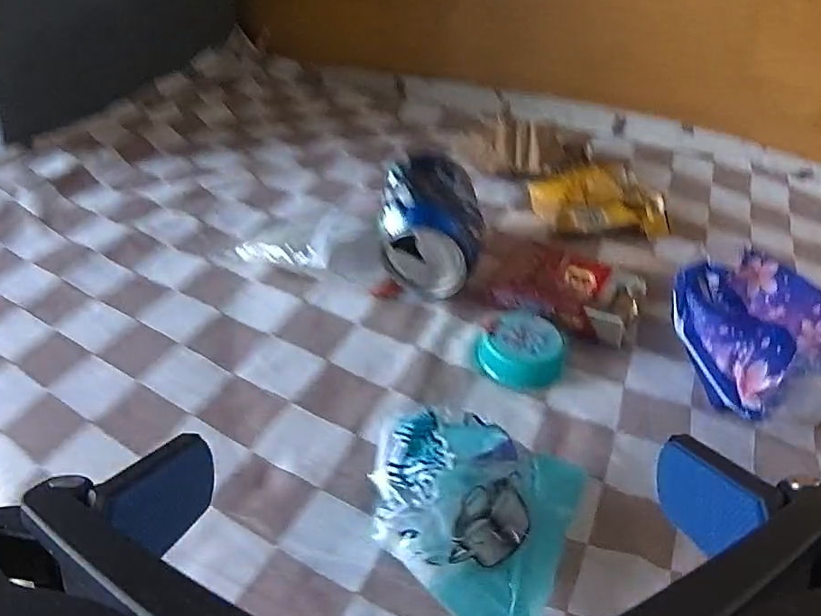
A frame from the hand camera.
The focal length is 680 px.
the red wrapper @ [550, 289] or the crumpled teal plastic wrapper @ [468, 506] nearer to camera crumpled teal plastic wrapper
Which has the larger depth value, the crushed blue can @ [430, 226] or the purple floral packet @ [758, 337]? crushed blue can
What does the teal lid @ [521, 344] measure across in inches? 1.9
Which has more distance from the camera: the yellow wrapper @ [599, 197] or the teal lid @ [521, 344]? yellow wrapper
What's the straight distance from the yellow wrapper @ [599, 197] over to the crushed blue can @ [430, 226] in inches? 6.9
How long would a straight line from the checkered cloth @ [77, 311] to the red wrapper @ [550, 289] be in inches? 11.6
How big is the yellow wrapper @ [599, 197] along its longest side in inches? 4.3
